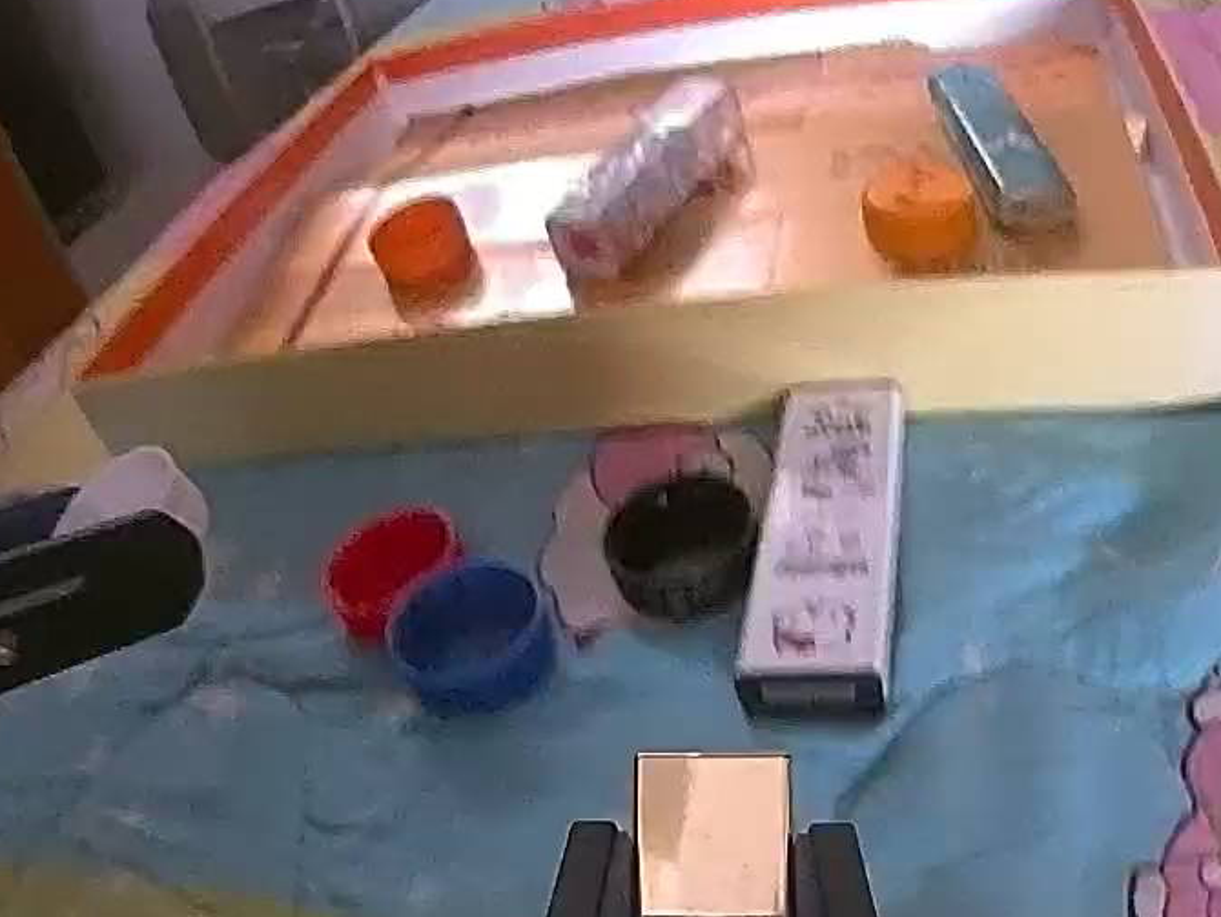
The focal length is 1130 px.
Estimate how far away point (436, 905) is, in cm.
17.7
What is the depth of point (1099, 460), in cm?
21.4
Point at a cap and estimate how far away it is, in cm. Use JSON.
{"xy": [919, 208], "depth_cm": 27.2}
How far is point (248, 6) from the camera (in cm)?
176.4
